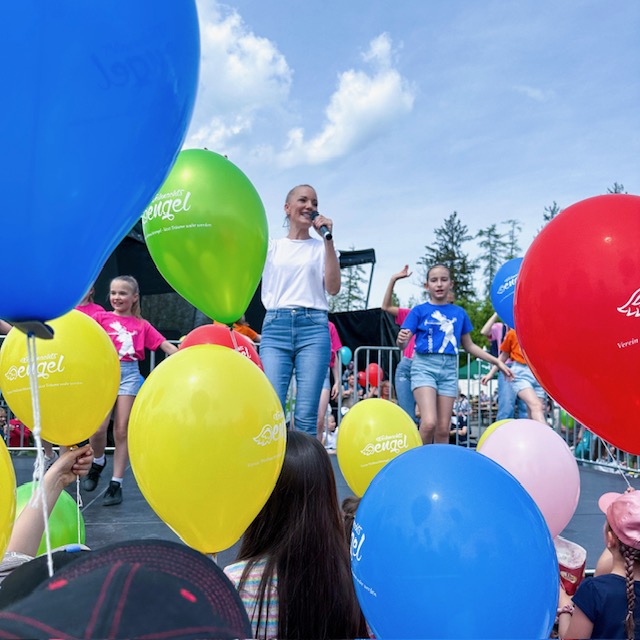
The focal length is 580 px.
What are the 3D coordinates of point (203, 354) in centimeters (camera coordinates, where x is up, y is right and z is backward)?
(-9, -31, -153)

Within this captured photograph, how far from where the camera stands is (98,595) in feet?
1.80

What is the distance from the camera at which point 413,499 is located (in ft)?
3.59

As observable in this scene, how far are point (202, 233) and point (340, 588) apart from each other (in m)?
1.30

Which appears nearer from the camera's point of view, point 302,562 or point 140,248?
point 302,562

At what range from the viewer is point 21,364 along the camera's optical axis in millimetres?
1786

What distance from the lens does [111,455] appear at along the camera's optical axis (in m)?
5.81

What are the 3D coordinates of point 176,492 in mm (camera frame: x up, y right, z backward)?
(-431, -358, -1442)

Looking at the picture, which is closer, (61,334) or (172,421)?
(172,421)

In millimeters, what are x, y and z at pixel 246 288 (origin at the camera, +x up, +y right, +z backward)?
(132, -307, -2416)

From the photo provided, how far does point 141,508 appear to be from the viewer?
379 centimetres

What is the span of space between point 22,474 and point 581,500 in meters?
4.43

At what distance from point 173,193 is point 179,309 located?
19.7ft

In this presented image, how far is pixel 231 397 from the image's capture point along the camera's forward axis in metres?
1.47

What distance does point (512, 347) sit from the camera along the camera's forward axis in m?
4.91

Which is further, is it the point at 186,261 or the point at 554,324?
the point at 186,261

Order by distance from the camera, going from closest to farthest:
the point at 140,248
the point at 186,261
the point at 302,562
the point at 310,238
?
the point at 302,562, the point at 186,261, the point at 310,238, the point at 140,248

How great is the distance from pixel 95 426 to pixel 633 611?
172 centimetres

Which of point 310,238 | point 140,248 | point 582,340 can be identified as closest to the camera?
point 582,340

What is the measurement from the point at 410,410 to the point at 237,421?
135 inches

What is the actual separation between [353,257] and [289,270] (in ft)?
27.5

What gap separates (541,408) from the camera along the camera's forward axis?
4.77m

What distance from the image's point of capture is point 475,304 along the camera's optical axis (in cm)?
3397
